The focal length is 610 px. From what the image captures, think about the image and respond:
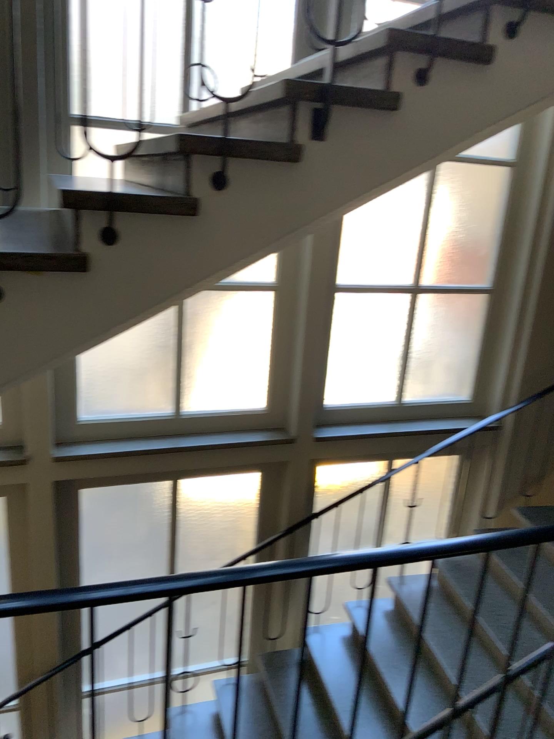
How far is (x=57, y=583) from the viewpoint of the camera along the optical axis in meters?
3.99

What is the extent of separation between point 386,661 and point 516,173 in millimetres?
3339

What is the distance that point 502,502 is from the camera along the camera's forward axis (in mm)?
4797

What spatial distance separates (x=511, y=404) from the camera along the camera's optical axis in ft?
15.0

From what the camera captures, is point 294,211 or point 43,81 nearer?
point 294,211

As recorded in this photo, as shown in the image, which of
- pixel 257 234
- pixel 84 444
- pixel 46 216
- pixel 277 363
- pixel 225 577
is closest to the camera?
pixel 225 577

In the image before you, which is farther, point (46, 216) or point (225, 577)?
point (46, 216)

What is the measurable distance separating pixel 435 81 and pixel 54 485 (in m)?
3.09

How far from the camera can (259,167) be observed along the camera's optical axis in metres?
1.73

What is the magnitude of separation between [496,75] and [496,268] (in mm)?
2739

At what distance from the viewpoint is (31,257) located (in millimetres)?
1626

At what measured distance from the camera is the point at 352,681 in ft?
12.7

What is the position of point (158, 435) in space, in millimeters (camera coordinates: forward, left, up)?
(3973, 758, -482)

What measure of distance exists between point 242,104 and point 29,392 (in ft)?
7.25

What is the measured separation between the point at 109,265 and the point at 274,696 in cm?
346

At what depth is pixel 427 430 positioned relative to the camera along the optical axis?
176 inches

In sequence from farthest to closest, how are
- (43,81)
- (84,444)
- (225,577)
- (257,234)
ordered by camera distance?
(84,444), (43,81), (257,234), (225,577)

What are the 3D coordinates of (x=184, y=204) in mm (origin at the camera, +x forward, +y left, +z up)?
(1677, 249, 427)

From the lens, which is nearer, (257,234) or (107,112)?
(257,234)

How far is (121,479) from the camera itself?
380 centimetres

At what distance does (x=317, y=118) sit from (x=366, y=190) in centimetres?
26

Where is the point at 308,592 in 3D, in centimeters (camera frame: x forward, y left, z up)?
(456, -24, -171)

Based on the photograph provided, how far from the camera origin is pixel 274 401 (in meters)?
4.14
